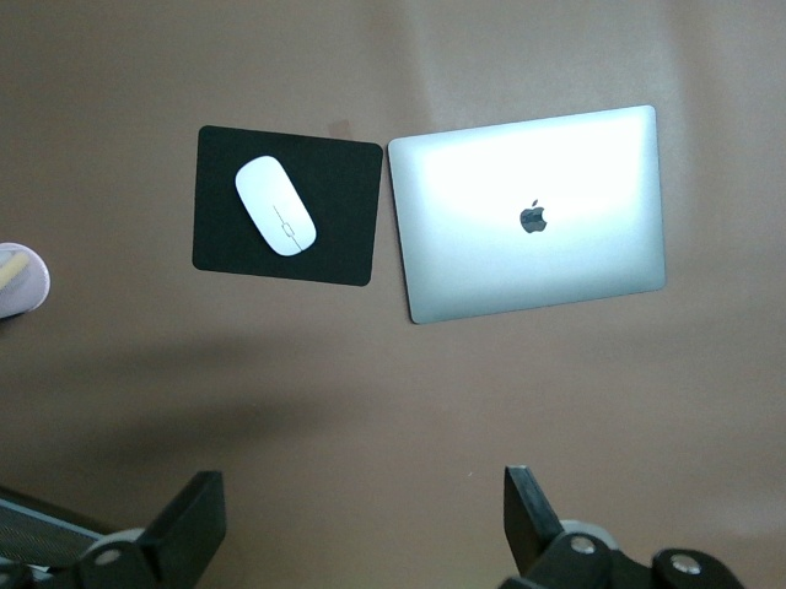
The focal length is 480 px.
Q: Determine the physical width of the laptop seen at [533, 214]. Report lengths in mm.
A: About 208 millimetres.
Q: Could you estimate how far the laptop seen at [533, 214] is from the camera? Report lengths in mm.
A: Its depth is about 542 millimetres.
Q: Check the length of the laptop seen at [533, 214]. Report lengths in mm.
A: around 302 millimetres
